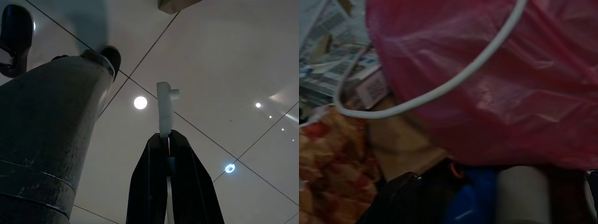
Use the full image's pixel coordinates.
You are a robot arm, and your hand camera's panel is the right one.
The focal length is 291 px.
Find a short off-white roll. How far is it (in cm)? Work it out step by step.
Location: (522, 205)
Edge pixels: (497, 202), (550, 206)
Span in pixels = √((550 - 497)² + (206 - 202)²) = 53 px
Real span ≈ 2.9 cm
Distance from the camera = focal length · real span / span in pixels = 291 · 2.9 / 53 = 15.9 cm
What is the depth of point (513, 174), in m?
0.170
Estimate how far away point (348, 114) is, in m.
0.163
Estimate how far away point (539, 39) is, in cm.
13.2
